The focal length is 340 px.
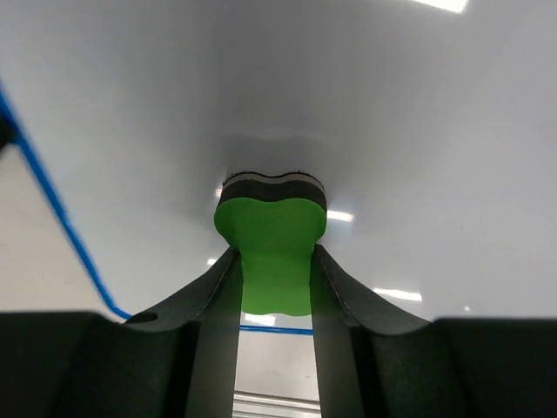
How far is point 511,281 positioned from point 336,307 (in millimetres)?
137

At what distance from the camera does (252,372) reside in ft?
0.846

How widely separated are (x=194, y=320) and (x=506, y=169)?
0.123 m

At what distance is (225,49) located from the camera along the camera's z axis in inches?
3.95

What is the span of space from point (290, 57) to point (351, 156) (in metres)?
0.041

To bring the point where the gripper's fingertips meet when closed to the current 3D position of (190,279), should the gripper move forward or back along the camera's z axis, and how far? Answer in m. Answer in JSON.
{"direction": "forward", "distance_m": 0.030}

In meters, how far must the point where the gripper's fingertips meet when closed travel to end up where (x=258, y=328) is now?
0.085

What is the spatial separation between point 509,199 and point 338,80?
0.288ft

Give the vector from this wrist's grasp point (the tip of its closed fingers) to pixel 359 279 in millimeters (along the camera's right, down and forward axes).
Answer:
(42, 16, 23)

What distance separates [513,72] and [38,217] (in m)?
0.193

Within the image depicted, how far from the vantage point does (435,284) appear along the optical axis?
174 mm

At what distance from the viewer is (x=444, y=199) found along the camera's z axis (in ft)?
0.448

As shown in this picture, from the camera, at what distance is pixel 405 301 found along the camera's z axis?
0.185 m

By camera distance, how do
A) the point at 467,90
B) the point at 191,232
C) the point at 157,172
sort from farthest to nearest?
the point at 191,232 → the point at 157,172 → the point at 467,90

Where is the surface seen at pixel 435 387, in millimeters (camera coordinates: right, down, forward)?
(17, 19, 37)

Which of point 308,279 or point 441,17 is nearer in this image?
point 441,17

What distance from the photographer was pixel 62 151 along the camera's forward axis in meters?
0.128

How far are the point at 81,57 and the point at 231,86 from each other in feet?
0.154

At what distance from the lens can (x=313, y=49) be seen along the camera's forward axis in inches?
3.91

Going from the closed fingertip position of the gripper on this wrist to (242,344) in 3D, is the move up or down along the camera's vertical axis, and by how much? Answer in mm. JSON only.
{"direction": "down", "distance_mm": 71}

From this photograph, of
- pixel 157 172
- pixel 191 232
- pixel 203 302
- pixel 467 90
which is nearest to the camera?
pixel 203 302

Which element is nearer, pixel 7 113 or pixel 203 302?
pixel 203 302

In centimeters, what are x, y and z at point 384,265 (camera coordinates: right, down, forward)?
(5.1, 2.5, 16.5)

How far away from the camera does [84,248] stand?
0.542 ft

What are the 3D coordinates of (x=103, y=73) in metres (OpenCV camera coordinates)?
(-0.056, -0.044, 0.107)

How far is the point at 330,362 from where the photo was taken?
0.088 meters
